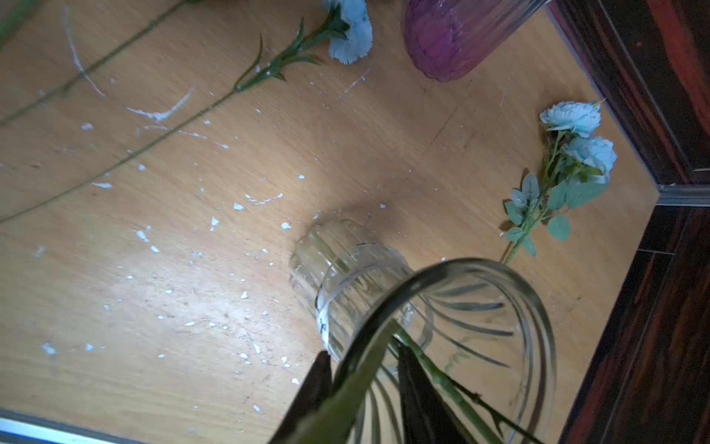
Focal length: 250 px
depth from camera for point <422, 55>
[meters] Roughly 0.30 meters.
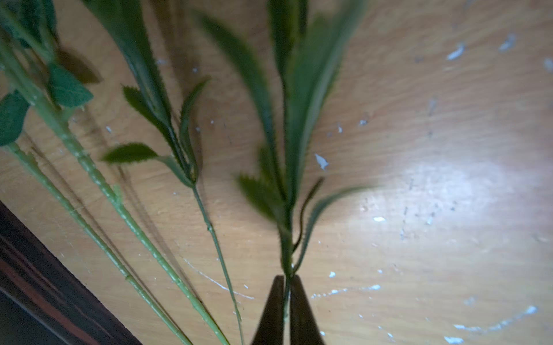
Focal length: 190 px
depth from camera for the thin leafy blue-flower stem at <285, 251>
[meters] Roughly 0.11 meters.
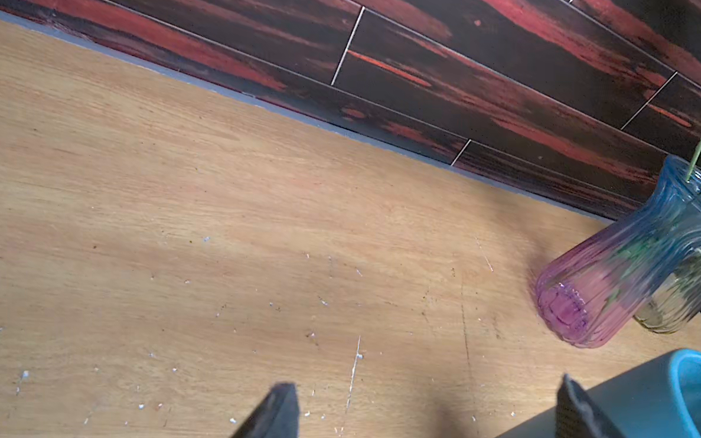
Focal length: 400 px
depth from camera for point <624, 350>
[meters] Roughly 0.48 meters.
